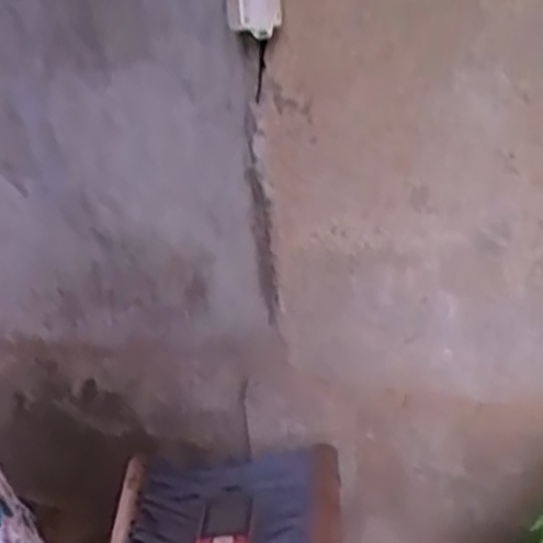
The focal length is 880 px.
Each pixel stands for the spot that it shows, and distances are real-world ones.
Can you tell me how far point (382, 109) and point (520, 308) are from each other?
0.278 m

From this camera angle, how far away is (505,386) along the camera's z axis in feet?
3.324

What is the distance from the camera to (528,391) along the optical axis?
0.999 metres

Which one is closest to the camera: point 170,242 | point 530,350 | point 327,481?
point 327,481

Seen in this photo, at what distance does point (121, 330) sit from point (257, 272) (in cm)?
23.9

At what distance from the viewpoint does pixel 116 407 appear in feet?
4.019

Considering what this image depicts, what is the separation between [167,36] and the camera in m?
1.038

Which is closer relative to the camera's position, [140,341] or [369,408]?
[369,408]

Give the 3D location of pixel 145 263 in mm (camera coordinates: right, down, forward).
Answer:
(-167, -10, 1165)

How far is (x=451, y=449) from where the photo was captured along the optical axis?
1012 millimetres

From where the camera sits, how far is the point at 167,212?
1.123m

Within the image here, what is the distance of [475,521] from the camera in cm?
99.4

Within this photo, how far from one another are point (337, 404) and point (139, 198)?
1.180 ft

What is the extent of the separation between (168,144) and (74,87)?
0.140 m

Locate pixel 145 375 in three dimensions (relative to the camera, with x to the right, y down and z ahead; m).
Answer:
(-0.175, 0.144, 1.208)

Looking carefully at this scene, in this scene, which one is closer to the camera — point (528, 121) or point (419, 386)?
point (528, 121)

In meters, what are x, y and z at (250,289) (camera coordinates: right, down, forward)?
(-0.026, 0.022, 1.102)

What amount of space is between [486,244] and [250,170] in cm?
28.7

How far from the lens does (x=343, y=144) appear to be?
99.6cm

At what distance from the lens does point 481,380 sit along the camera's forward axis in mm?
1025

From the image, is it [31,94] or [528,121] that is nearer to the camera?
[528,121]

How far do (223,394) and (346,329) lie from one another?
20.3cm

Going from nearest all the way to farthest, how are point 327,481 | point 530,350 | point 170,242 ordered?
point 327,481 → point 530,350 → point 170,242
